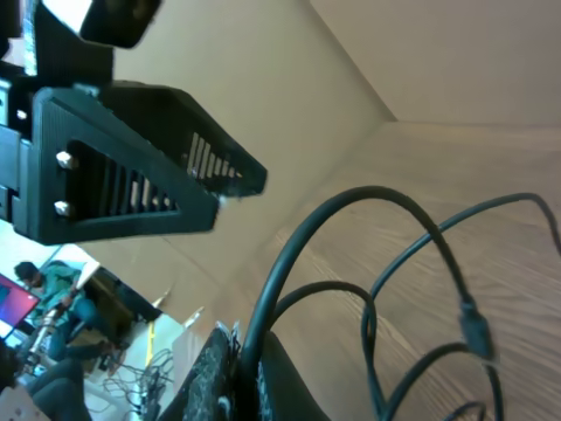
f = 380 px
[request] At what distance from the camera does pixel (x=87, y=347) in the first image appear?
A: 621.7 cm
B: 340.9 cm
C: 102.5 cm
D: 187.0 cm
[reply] B
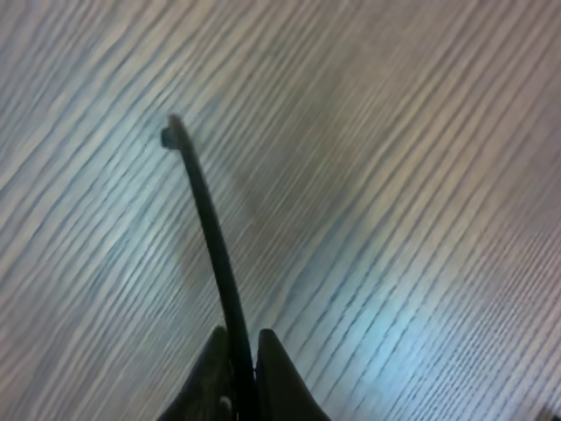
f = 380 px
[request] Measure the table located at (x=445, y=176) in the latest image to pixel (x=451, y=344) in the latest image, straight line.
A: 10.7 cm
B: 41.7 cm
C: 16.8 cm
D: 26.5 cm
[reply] A
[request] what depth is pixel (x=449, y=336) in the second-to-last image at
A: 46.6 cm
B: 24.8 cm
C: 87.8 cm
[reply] A
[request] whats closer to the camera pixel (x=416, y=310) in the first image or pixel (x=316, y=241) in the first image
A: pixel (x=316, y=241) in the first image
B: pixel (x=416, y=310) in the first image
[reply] B
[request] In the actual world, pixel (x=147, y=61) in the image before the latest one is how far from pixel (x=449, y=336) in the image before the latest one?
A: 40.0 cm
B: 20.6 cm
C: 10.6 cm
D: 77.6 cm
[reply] D
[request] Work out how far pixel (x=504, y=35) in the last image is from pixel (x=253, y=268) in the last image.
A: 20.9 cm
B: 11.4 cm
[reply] A
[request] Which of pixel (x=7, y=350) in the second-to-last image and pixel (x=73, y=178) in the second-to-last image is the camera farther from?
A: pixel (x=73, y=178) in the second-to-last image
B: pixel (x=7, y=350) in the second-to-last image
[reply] B
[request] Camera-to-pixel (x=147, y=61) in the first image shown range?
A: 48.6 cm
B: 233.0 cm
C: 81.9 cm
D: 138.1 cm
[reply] C
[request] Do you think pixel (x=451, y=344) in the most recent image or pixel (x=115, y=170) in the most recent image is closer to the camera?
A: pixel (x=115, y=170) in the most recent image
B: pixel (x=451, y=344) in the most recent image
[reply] A
